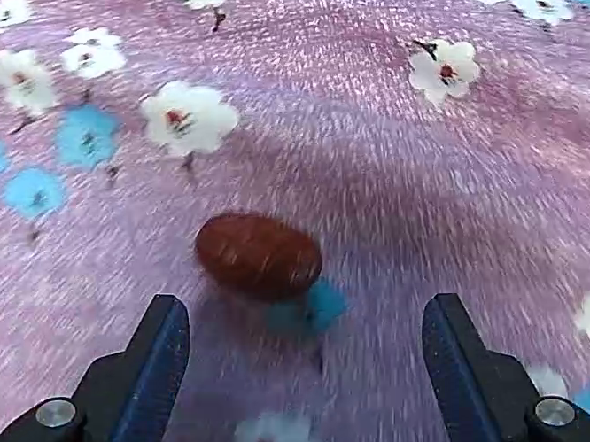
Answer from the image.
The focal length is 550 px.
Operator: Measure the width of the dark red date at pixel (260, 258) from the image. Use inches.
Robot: It measures about 0.8 in.
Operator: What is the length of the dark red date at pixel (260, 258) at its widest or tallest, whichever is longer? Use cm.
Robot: That's around 3.2 cm.
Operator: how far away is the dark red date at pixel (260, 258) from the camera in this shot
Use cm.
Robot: Around 13.2 cm.
